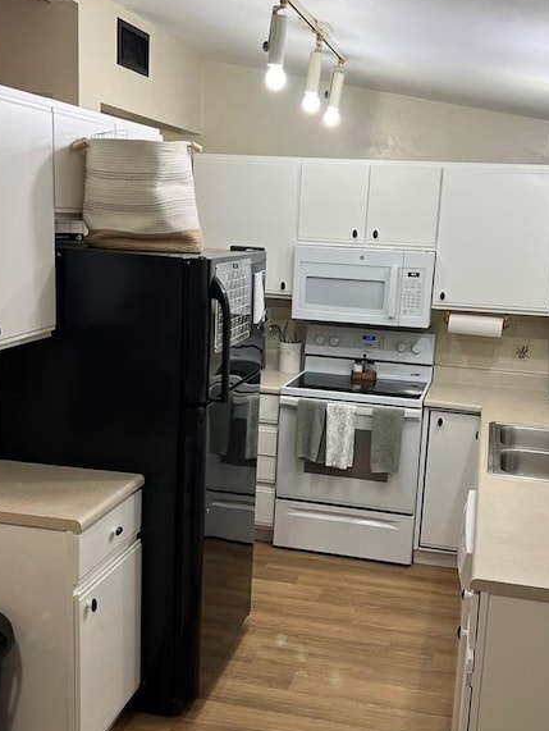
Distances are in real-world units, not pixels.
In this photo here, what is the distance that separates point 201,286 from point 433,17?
3.66 feet

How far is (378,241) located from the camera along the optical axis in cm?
437

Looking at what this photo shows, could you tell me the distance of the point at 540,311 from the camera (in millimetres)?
4212

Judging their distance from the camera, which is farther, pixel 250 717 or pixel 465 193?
pixel 465 193

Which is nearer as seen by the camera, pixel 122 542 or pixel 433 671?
pixel 122 542

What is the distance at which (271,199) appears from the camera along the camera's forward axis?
448cm

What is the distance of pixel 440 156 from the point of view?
4.57 m

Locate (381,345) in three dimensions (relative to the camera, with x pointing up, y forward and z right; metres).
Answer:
(0.12, 4.66, 0.61)

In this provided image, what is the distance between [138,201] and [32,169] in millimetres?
337

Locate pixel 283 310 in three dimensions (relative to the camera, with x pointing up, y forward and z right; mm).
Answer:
(323, 4866, 54)

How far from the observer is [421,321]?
4321mm

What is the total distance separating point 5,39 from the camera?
3.41m

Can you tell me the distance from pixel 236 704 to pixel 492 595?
1.31m

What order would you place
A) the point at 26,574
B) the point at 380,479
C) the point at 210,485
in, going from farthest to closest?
1. the point at 380,479
2. the point at 210,485
3. the point at 26,574

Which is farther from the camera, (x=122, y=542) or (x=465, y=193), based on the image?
(x=465, y=193)

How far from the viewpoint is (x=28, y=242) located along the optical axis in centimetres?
241

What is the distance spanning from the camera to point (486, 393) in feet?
14.3

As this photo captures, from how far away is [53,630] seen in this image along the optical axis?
7.68ft

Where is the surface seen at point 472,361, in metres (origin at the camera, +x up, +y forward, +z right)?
(0.02, 4.63, 1.12)

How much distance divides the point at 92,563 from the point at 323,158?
2.94 metres

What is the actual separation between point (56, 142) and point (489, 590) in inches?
70.2

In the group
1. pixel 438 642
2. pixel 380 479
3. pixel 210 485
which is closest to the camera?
pixel 210 485

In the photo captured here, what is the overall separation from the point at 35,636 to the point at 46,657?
0.22 feet
